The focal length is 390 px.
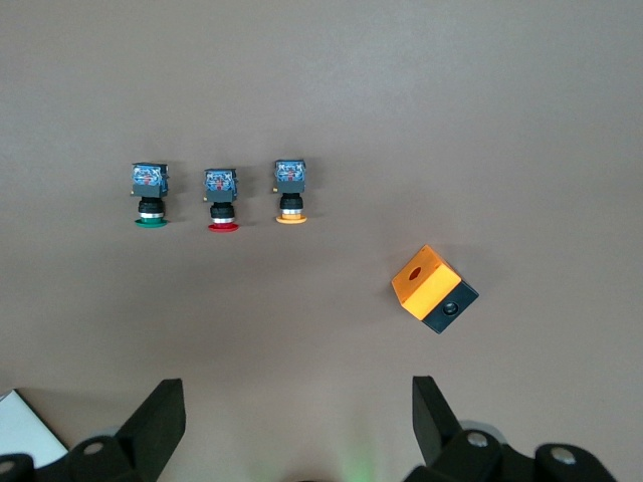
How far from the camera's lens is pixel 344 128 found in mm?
480

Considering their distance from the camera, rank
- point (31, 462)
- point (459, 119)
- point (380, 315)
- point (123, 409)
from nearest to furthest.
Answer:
point (31, 462) < point (459, 119) < point (380, 315) < point (123, 409)

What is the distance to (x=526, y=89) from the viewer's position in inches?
18.46

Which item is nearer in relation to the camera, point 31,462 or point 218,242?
point 31,462

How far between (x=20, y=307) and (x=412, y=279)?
54.8cm

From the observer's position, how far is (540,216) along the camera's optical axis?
1.703ft

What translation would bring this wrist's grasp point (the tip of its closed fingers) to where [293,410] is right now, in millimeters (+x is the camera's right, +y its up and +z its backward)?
(-36, -205, -447)

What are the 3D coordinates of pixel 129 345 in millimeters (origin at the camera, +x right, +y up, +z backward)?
(-287, -152, -569)

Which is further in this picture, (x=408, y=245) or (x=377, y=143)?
(x=408, y=245)

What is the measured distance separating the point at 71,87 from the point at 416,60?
1.349ft

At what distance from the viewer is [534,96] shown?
1.547 ft

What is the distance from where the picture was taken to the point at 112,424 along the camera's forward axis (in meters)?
0.61

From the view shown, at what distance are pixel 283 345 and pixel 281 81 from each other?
36.2cm

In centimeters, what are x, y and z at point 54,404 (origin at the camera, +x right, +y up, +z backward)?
(-41.8, -25.1, -59.8)

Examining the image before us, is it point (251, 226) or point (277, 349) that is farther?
point (277, 349)

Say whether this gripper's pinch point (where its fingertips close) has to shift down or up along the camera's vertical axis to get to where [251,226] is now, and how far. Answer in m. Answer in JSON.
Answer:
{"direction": "up", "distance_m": 0.081}

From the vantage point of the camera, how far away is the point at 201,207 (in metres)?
0.51

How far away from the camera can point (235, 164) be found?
49.2 centimetres

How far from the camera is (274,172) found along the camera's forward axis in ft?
1.63

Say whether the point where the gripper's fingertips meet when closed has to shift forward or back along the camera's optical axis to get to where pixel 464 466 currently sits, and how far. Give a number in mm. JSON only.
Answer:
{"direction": "back", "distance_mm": 70}

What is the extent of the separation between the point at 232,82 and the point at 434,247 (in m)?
0.33

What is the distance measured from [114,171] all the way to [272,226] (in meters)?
0.21

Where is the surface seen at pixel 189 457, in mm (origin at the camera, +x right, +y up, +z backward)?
(-222, -355, -636)

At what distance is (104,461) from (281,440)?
59.5 cm

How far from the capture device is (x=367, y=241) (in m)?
0.53

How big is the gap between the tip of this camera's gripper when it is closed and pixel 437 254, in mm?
371

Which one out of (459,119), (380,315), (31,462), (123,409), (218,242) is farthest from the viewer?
(123,409)
